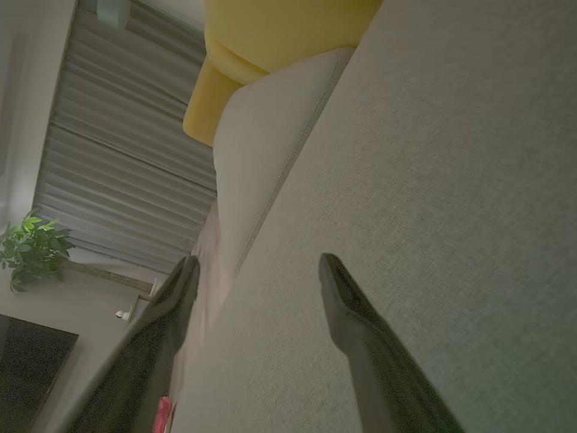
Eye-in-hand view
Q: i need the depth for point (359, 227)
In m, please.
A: 0.227
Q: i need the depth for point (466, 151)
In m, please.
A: 0.178
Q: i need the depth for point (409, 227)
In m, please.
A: 0.190
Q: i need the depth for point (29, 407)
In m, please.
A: 1.742
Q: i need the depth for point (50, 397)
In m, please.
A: 1.960
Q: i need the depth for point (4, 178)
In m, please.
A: 3.131
